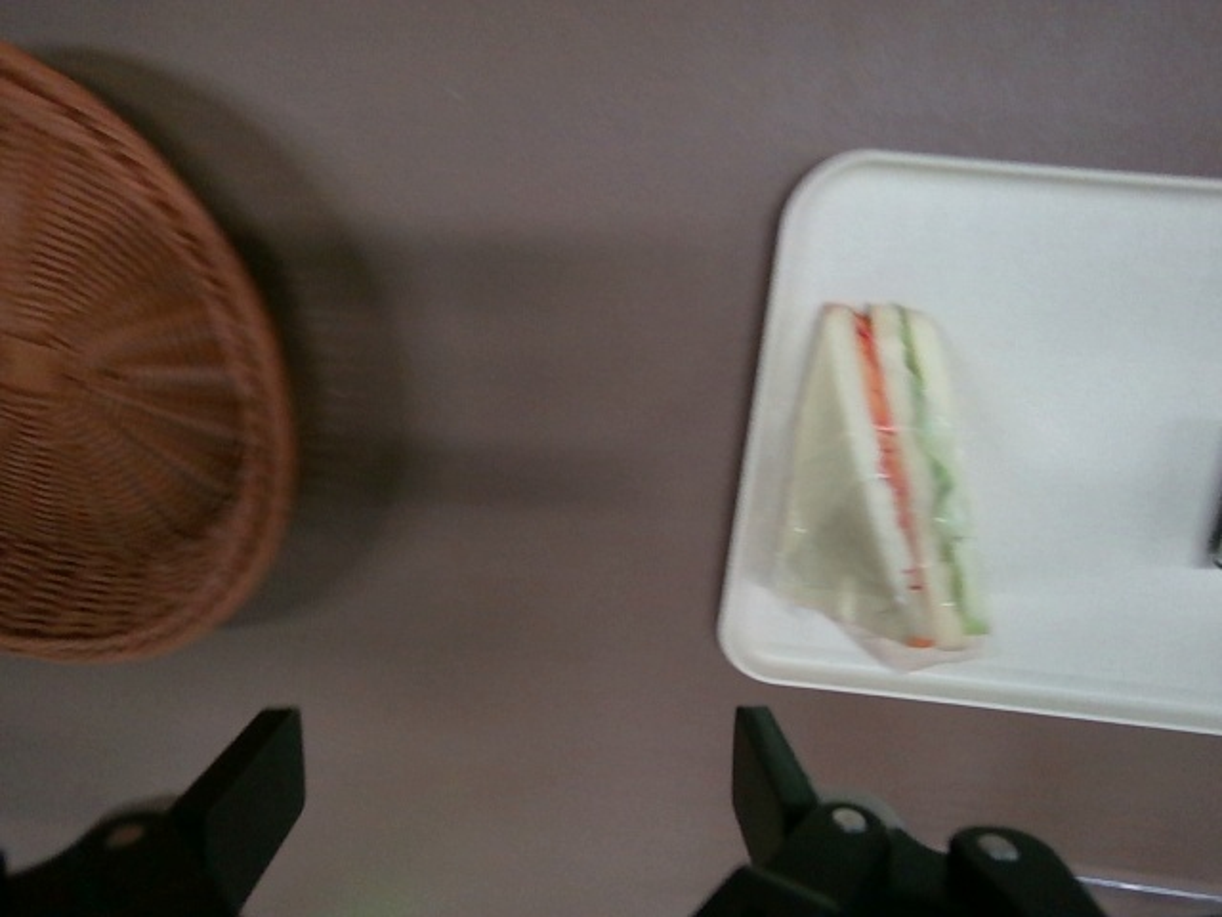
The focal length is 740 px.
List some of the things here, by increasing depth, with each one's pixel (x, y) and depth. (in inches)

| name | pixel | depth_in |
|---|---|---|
| white plastic tray | [1079, 314] | 12.5 |
| wrapped sandwich | [877, 537] | 13.2 |
| brown wicker basket | [147, 453] | 14.8 |

